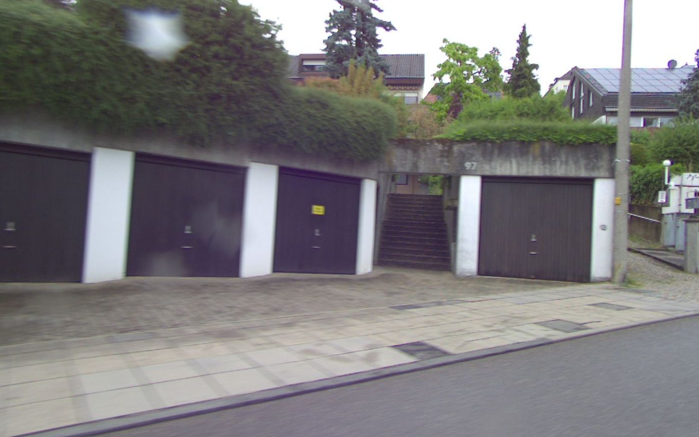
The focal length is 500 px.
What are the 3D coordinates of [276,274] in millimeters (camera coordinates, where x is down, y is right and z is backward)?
(1185, -1601, -10771)

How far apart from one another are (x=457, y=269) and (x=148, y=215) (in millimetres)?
7271

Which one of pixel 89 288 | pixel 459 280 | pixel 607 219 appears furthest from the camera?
pixel 607 219

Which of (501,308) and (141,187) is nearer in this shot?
(501,308)

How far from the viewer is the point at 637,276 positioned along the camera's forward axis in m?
12.3

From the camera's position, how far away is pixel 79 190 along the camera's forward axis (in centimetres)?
896

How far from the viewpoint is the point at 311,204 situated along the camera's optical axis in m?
11.9

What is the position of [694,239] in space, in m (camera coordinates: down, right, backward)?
(0.53, 9.20, -14.17)

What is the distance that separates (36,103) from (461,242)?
31.2 ft

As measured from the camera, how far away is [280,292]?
884 centimetres

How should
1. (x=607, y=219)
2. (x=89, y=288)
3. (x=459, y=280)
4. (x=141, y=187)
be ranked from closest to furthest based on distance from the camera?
(x=89, y=288)
(x=141, y=187)
(x=459, y=280)
(x=607, y=219)

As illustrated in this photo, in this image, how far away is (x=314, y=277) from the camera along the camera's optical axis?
10803 mm

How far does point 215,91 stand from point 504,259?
765 cm

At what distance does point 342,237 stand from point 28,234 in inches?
271

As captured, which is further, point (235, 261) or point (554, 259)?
point (554, 259)

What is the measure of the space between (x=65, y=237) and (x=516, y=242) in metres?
9.86

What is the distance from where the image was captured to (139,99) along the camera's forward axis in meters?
8.94

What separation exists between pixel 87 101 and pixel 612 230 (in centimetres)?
1106

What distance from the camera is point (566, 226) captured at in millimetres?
12122

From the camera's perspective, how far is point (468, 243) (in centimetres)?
1234

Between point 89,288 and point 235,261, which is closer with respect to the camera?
point 89,288

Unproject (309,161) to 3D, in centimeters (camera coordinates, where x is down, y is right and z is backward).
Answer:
(-129, -95, -1163)

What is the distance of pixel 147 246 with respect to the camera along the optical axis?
9664 millimetres
